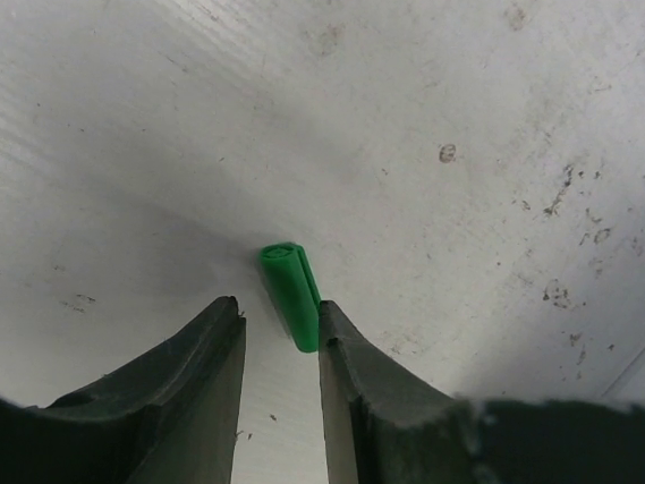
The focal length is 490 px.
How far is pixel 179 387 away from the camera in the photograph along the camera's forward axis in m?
0.08

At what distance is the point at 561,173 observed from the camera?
0.20 meters

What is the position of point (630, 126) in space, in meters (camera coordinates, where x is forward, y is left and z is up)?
(0.201, -0.122, 0.046)

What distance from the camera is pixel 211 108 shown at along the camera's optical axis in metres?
0.13

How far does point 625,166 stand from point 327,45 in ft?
0.47

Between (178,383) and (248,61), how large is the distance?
89mm

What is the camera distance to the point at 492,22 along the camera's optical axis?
15.7 cm

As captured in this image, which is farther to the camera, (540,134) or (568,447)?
(540,134)

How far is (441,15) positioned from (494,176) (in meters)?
0.06

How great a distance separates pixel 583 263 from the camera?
8.82 inches

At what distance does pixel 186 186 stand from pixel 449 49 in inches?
3.58

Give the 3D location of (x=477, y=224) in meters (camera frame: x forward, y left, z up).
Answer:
(0.189, -0.058, 0.006)

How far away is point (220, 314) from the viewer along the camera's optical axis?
0.12 metres

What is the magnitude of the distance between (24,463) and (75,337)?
0.12 meters

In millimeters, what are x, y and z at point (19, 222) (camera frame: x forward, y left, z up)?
(124, 79, 5)

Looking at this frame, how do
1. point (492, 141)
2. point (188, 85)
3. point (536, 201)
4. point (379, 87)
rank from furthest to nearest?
point (536, 201) > point (492, 141) > point (379, 87) > point (188, 85)

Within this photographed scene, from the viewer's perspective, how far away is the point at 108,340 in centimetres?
14.7

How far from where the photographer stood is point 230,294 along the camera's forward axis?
15.8 cm

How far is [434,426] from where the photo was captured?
0.04m

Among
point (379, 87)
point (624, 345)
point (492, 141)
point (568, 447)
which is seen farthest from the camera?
point (624, 345)

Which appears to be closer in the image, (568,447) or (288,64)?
(568,447)

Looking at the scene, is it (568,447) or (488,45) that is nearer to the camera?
(568,447)

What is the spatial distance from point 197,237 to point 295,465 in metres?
0.11
